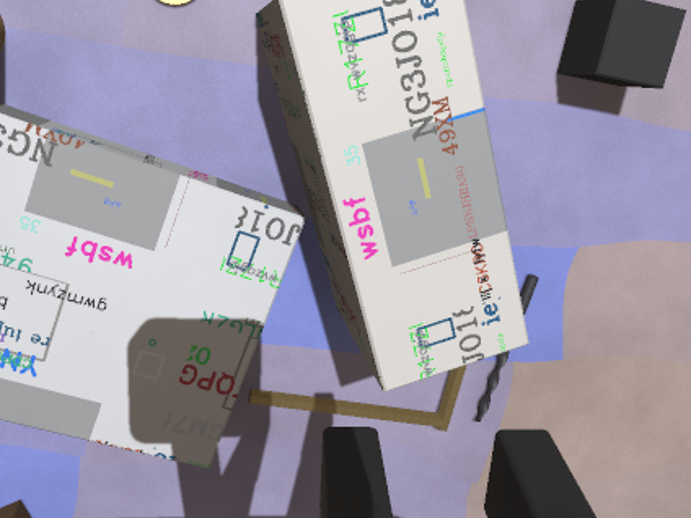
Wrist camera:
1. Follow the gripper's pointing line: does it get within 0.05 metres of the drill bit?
No.
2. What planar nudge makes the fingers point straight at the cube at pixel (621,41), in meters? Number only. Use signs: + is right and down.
[+0.088, -0.044]
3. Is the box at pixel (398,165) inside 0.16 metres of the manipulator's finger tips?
Yes.
